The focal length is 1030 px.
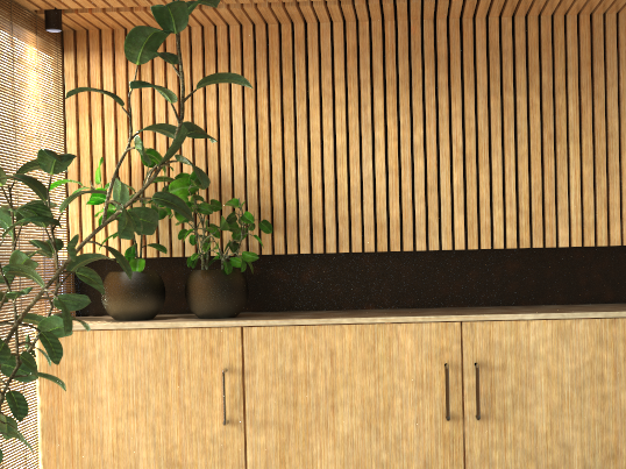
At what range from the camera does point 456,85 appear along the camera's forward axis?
250 inches

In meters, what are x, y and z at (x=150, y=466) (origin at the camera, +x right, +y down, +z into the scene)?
(-0.92, 1.31, 5.89)

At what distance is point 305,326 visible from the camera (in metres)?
5.82

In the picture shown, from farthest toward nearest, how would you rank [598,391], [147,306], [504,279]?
[504,279] > [147,306] > [598,391]

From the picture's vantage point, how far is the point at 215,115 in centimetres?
650

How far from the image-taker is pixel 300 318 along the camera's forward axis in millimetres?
5894

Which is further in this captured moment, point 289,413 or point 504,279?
point 504,279

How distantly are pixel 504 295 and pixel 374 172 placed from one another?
1140mm

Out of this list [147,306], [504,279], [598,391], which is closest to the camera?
[598,391]

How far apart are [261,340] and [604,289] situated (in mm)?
2242

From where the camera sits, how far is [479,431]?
18.7ft

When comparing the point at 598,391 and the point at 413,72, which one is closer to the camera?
the point at 598,391

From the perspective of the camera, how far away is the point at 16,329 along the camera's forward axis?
14.4 feet

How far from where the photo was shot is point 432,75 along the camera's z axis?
6.37m

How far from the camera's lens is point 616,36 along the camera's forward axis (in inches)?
247

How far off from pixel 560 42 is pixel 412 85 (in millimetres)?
944

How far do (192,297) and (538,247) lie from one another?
2.12 meters

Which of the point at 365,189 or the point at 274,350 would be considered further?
the point at 365,189

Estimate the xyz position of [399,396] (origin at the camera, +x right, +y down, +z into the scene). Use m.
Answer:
(0.49, 0.91, 5.76)

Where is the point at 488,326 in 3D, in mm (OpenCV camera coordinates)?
(981, 515, 5718)

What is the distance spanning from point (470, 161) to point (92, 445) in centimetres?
280

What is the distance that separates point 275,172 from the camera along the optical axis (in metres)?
6.46

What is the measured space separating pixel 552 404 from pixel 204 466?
6.54 feet
